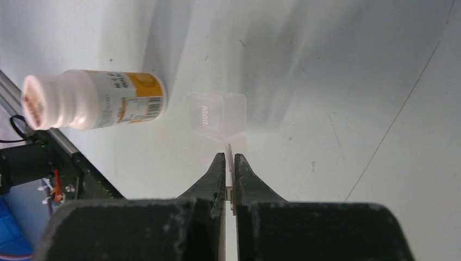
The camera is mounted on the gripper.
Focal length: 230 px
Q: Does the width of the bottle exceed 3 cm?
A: Yes
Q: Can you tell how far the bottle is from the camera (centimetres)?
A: 17.3
